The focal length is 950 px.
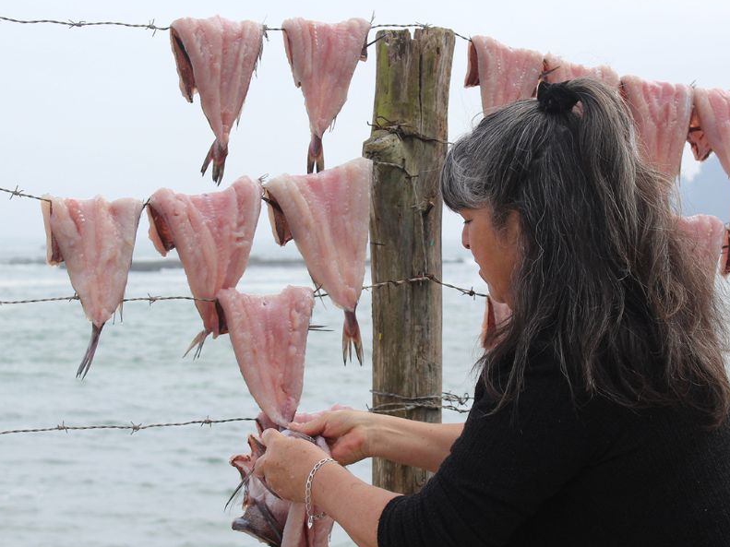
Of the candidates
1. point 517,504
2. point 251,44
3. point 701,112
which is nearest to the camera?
point 517,504

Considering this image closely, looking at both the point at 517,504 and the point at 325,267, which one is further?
the point at 325,267

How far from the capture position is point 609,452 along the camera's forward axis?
170 centimetres

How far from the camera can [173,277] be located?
2916 centimetres

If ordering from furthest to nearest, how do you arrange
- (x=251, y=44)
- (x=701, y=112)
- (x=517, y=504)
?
(x=701, y=112)
(x=251, y=44)
(x=517, y=504)

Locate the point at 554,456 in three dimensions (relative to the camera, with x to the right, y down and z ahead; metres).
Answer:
(0.34, 0.32, 1.69)

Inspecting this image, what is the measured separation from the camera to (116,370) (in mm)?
16993

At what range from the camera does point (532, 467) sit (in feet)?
5.55

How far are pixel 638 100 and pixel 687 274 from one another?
107 cm

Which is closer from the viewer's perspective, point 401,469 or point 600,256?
point 600,256

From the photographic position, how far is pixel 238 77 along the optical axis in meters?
2.46

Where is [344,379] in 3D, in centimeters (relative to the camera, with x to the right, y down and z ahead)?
(-33, 172, 1552)

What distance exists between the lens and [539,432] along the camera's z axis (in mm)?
1695

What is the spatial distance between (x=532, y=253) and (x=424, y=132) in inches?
35.2

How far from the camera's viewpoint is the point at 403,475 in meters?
2.72

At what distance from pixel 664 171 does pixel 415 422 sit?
1.15m

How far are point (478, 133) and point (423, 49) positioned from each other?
0.80 meters

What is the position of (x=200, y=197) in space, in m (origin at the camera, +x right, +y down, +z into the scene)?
(-0.42, -0.20, 2.46)

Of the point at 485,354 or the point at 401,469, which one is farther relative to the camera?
the point at 401,469

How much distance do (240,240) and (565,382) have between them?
41.7 inches

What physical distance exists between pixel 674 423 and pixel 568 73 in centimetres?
137

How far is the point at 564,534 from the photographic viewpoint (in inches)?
69.5

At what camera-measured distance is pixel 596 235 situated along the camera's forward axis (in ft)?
5.99
